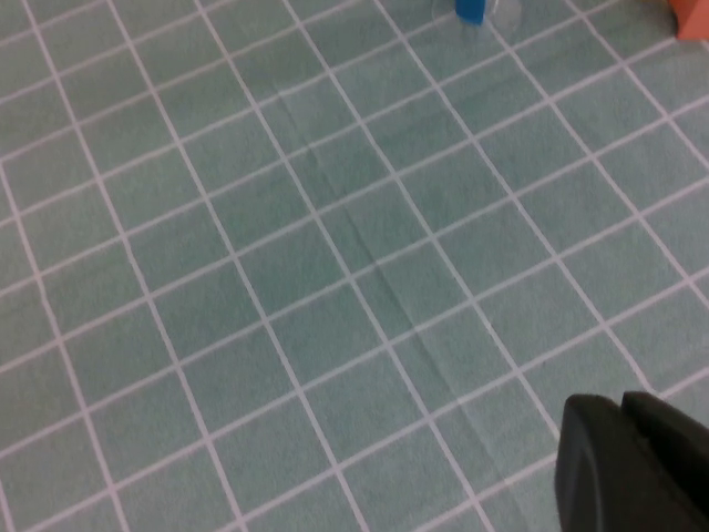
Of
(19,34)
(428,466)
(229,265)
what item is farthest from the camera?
(19,34)

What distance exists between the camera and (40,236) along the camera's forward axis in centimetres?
39.6

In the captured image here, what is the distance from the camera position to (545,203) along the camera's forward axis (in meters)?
0.381

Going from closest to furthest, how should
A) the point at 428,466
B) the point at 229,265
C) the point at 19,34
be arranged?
the point at 428,466 → the point at 229,265 → the point at 19,34

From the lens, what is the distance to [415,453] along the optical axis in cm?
32.6

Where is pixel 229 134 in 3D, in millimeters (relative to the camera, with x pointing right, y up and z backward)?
(-79, 87, -418)

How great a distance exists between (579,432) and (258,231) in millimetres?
302

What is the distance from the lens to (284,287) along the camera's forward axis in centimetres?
37.0

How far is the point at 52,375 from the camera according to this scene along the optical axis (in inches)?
14.08

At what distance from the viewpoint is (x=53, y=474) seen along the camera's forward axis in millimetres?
335

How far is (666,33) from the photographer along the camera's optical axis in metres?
0.427

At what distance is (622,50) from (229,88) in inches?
9.76

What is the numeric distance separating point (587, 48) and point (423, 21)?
106 millimetres

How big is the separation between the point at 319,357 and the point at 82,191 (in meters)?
0.181

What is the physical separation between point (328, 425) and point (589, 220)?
18.2cm

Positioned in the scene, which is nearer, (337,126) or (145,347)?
(145,347)

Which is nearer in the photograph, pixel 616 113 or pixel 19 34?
pixel 616 113

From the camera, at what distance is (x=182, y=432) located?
1.113ft

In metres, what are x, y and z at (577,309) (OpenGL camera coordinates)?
(0.115, -0.018, -0.352)

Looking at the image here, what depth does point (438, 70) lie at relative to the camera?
0.428 meters

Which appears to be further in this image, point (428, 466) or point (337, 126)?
point (337, 126)

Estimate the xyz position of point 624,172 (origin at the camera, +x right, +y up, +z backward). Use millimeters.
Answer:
(152, 58, -386)

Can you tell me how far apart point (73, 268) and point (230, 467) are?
0.489ft
